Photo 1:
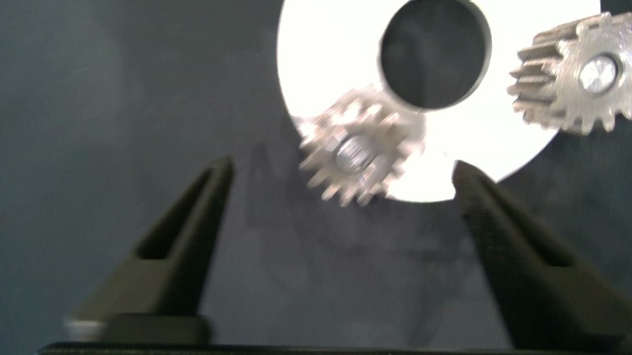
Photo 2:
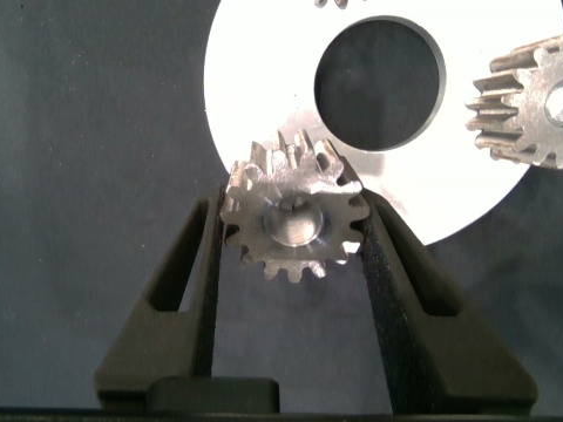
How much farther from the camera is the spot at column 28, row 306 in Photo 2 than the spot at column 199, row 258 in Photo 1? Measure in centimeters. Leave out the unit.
9.1
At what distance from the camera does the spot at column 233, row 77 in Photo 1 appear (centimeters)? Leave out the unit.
16.1
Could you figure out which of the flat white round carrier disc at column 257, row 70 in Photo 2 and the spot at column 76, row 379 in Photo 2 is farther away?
spot at column 76, row 379 in Photo 2
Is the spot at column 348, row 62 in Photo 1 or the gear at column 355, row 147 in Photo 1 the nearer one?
gear at column 355, row 147 in Photo 1
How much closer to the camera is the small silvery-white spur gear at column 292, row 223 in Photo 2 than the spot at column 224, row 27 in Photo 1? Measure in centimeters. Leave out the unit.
4.4
